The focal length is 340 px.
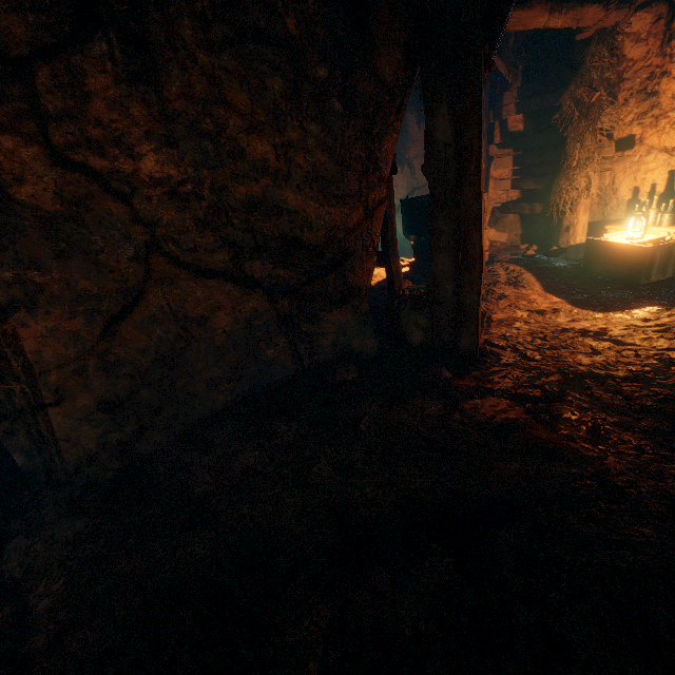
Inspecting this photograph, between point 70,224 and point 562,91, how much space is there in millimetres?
8290

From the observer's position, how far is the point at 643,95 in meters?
5.51

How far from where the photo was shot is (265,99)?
2.84 m

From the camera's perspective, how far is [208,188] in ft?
9.71

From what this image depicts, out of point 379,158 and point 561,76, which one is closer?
point 379,158

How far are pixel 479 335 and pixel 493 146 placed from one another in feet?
21.4

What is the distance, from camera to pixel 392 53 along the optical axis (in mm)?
3029

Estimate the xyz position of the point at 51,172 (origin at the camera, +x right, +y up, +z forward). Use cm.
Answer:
(-214, 124, 253)

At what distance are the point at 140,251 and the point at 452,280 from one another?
10.1 feet

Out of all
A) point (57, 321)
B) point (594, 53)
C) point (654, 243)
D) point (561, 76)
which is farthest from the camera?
point (561, 76)

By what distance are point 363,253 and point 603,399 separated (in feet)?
9.09

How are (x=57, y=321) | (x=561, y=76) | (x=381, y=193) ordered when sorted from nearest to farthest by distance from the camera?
(x=57, y=321), (x=381, y=193), (x=561, y=76)

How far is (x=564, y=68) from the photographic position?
5887mm

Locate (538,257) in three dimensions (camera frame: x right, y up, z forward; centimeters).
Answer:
(420, 166, 705)

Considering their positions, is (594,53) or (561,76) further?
(561,76)

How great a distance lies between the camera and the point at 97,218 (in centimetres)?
275

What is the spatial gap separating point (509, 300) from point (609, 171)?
3.30 meters

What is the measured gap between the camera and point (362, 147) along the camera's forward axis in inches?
132

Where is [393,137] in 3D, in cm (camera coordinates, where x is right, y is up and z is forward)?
(59, 211, 356)

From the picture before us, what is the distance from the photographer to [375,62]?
3.06m

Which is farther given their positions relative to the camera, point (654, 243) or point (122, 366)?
point (654, 243)

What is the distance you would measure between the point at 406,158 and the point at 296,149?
32.7ft

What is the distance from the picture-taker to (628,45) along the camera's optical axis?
5.36 m
